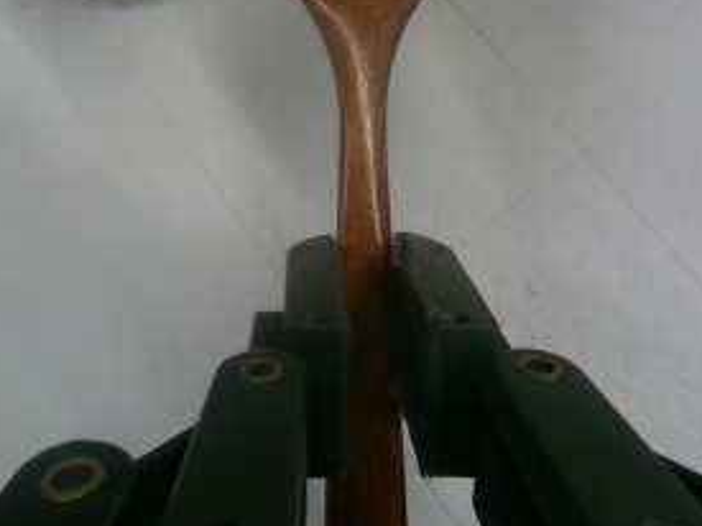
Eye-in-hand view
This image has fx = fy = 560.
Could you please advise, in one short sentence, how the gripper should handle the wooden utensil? Please hold it firmly but gently by the handle so that it doesn't slip or get scratched.
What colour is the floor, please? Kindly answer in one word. Grey
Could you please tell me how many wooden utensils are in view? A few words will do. Just one
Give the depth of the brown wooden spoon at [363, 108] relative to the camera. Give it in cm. 10.3 cm
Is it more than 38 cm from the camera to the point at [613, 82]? no
